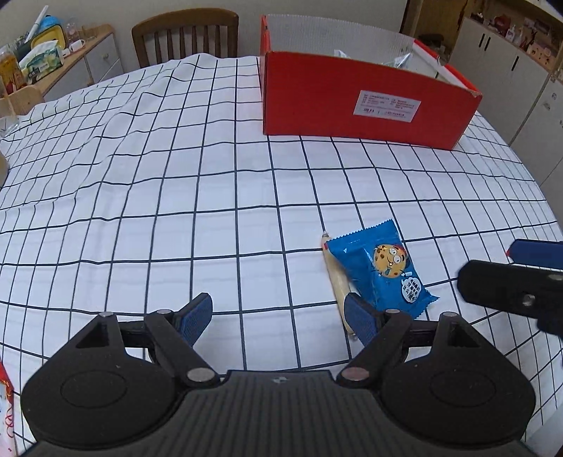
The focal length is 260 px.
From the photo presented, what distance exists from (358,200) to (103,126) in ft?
1.180

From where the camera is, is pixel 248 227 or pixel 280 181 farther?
pixel 280 181

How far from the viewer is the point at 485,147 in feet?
1.122

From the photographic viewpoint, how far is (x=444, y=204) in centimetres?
25.8

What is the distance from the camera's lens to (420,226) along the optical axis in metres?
0.239

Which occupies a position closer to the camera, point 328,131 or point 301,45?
point 328,131

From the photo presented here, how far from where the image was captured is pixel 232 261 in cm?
20.9

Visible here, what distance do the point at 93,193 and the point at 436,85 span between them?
1.317 feet

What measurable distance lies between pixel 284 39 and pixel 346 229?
34.1 cm

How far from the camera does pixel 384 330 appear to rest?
3.28 inches

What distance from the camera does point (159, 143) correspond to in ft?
0.925

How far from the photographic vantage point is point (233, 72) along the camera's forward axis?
38.8 cm

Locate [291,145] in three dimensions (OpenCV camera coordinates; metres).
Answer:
(0.015, -0.101, 0.287)

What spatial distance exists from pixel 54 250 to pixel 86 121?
0.243 m

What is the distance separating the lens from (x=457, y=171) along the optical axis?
0.961ft

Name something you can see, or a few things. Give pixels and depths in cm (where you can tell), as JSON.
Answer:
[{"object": "red box", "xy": [366, 105], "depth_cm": 25.7}, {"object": "sideboard", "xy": [63, 60]}, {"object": "blue cookie packet", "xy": [384, 271], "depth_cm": 16.7}, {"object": "wooden chair", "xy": [185, 17], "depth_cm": 70.4}, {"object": "cream sausage stick", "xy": [338, 281], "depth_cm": 19.7}]

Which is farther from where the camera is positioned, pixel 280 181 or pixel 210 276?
pixel 280 181

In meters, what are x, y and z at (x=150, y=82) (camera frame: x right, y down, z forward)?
(-0.223, -0.265, 0.363)
